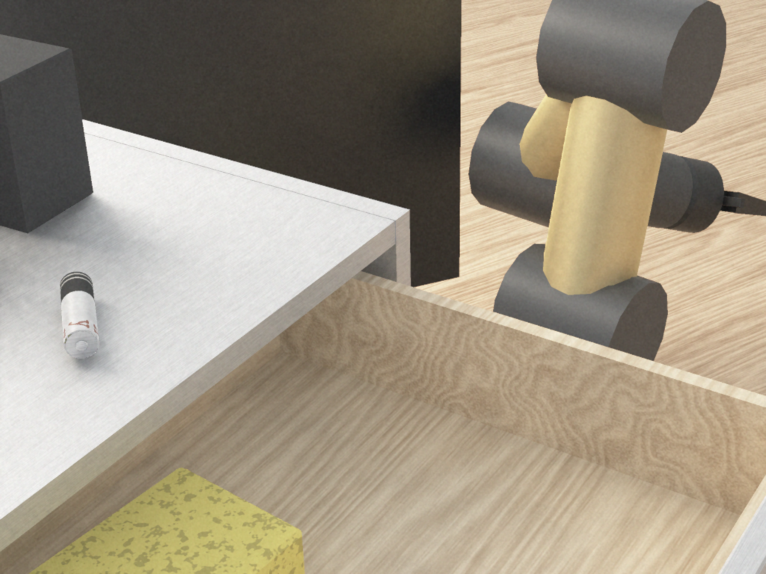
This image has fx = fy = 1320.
<question>Q: distance between the battery at x=78, y=315 and pixel x=491, y=330? Measure in cm. Say it as you would aloud.</question>
<answer>nineteen centimetres</answer>
<question>Quick one: depth of the battery at x=78, y=315? Measure in cm. Say it as you would aloud.</question>
<answer>fifty-five centimetres</answer>
<question>what is distance of pixel x=491, y=330 to the camera
Measure in cm. Say it as you would aloud.</question>
<answer>sixty-two centimetres</answer>
